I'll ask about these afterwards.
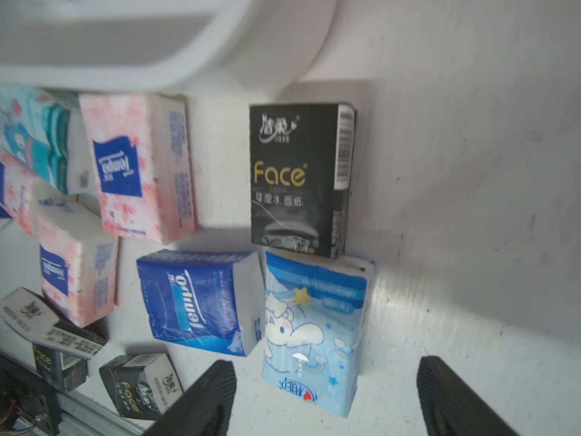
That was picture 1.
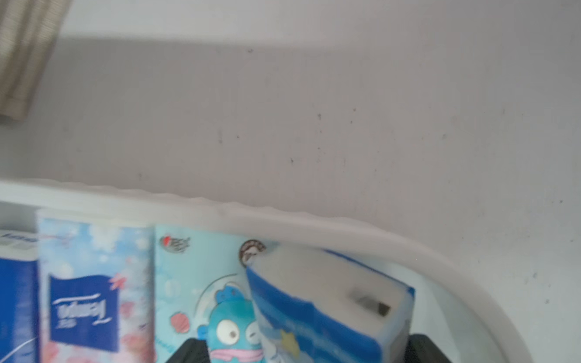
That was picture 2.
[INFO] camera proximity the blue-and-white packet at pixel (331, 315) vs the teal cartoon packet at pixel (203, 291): blue-and-white packet
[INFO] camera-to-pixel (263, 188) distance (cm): 14.0
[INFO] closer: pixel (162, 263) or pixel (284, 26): pixel (162, 263)
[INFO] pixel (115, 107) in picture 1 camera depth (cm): 13.2
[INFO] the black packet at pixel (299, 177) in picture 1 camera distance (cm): 10.9
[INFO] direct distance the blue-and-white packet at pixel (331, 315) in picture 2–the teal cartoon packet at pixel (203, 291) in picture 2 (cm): 5.3
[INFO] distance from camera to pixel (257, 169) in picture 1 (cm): 11.8
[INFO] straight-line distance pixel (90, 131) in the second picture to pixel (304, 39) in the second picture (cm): 11.4
